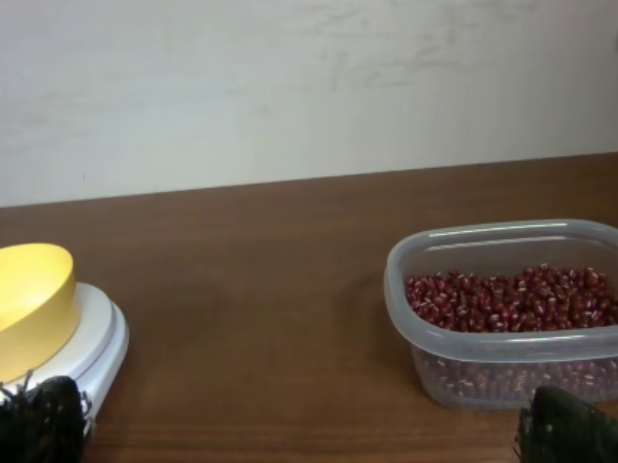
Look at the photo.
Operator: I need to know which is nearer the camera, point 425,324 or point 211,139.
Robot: Point 425,324.
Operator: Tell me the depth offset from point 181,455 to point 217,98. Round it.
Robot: It's 30 centimetres deeper.
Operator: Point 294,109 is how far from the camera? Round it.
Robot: Its depth is about 59 centimetres.
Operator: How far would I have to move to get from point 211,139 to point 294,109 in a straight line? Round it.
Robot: 12 centimetres or so.
